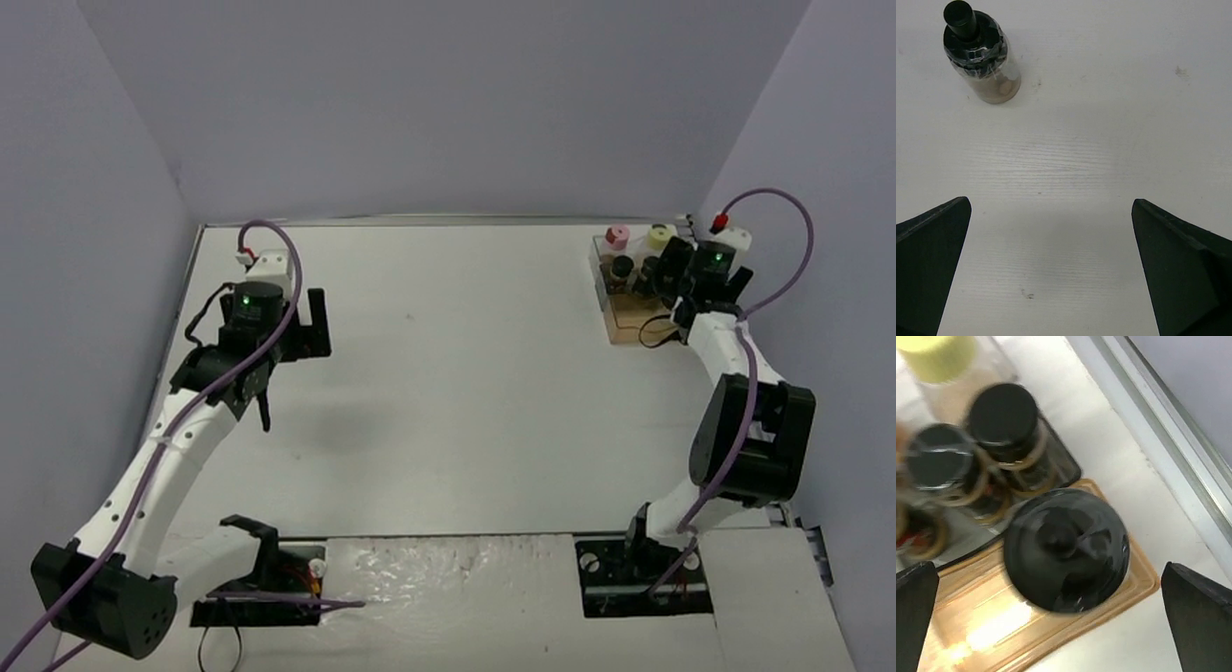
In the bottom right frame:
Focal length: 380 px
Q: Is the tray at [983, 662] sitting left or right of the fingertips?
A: Left
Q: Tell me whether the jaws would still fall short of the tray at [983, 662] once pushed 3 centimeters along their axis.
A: No
